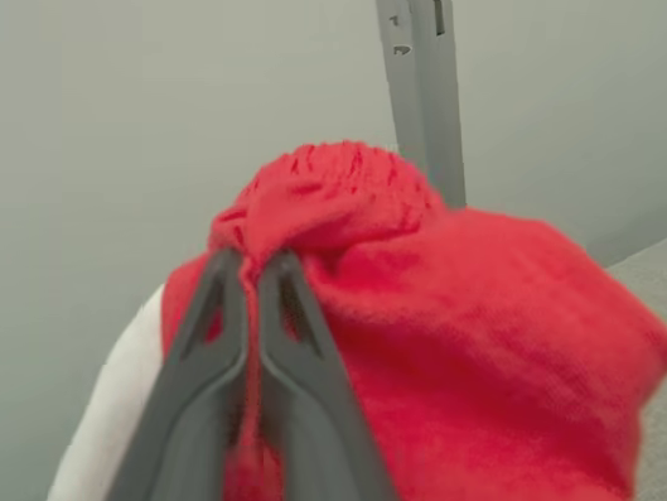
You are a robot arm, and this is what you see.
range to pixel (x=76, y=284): 56.1cm
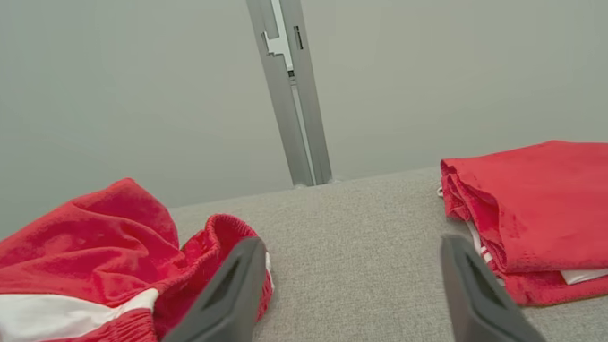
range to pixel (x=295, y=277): 32.9cm
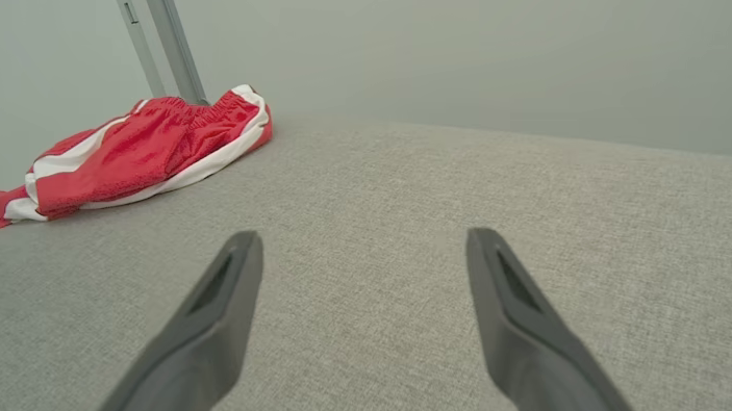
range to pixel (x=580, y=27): 63.4cm
